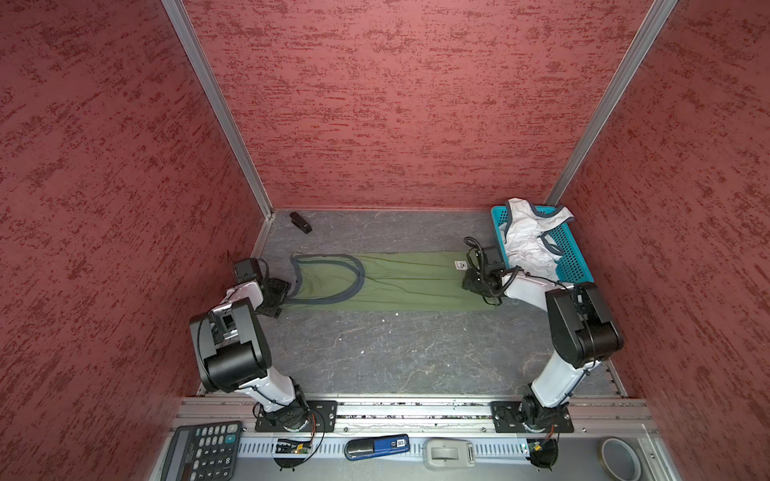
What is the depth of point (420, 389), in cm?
80.4
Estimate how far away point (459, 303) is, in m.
0.96
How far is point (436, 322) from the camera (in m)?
0.93
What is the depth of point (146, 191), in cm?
65.7
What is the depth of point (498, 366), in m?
0.84
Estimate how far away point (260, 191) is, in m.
1.17
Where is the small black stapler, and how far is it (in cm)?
(296, 218), 117.1 cm
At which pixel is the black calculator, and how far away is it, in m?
(196, 449), 0.686 m
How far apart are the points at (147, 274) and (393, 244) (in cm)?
73.1
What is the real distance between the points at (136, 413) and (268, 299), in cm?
34.6
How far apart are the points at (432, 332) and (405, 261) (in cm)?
27.8
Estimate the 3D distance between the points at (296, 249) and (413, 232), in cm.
45.8
